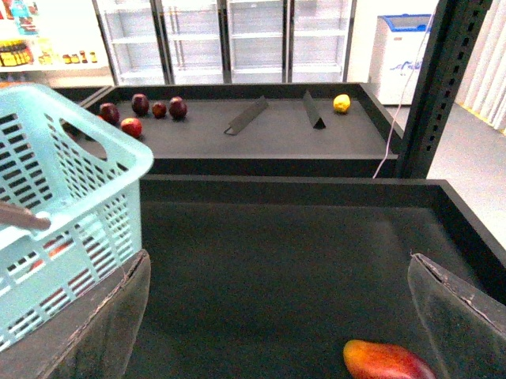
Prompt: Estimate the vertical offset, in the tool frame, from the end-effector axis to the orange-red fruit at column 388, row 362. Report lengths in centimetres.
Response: Down 34.4 centimetres

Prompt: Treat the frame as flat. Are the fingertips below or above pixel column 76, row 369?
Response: Above

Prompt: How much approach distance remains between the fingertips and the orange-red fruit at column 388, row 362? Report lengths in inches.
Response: 7.0 inches

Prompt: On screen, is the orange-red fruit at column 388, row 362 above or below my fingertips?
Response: Below

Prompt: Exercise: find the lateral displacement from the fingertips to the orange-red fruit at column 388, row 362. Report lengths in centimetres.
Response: Right 17.7 centimetres

